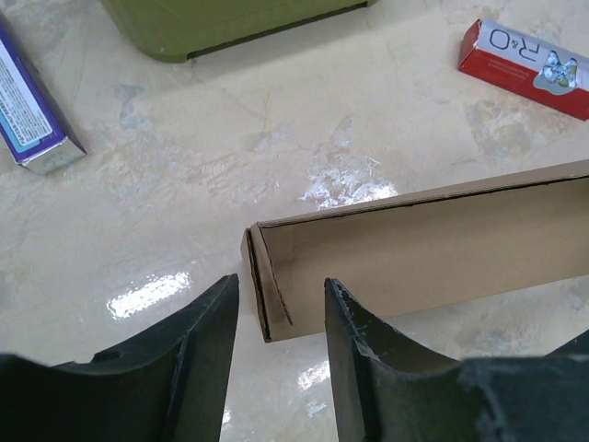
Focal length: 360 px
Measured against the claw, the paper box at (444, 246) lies right.
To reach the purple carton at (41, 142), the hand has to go left.
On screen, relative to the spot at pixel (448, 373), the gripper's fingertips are higher.
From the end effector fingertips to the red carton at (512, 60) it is 42.9 centimeters.
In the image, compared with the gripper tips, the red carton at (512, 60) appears higher.
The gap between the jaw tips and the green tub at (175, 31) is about 31.1 centimeters.
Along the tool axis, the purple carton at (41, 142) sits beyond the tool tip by 19.7 centimeters.
